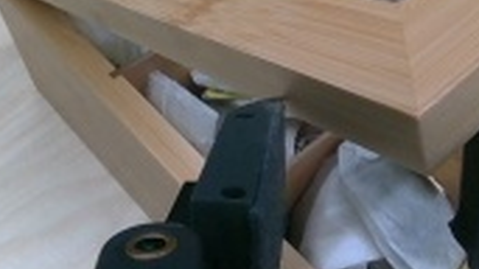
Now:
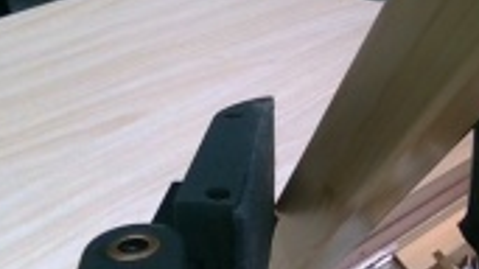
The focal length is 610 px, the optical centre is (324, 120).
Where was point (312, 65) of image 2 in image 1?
out of view
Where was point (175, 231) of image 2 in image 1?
on the gripper
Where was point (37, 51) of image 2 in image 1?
out of view
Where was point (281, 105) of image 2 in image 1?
out of view
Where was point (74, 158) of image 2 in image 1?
out of view
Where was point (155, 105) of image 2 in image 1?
out of view
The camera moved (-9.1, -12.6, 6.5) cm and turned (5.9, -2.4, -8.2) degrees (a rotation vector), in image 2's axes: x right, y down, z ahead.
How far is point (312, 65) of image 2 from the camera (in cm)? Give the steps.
Match in image 1: out of view, so can't triangulate
Depth by eye ≈ 38.6 cm
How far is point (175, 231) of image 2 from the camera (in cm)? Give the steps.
Match in image 1: it moves with the camera, so can't triangulate
Depth by eye ≈ 7.5 cm
